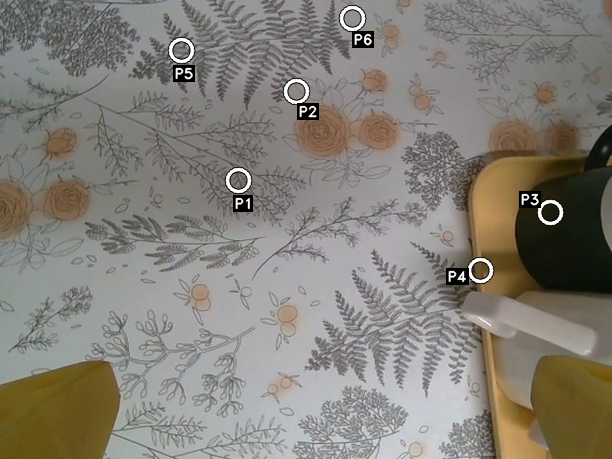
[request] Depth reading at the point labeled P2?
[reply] 29.9 centimetres, roughly.
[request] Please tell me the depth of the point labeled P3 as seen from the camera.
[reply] About 26.8 centimetres.
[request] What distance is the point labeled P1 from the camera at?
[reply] Looks like 28.4 centimetres.
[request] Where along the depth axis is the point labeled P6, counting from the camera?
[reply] Close to 31.3 centimetres.
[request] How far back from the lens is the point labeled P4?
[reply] Around 28.1 centimetres.
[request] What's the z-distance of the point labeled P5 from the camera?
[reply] About 29.4 centimetres.
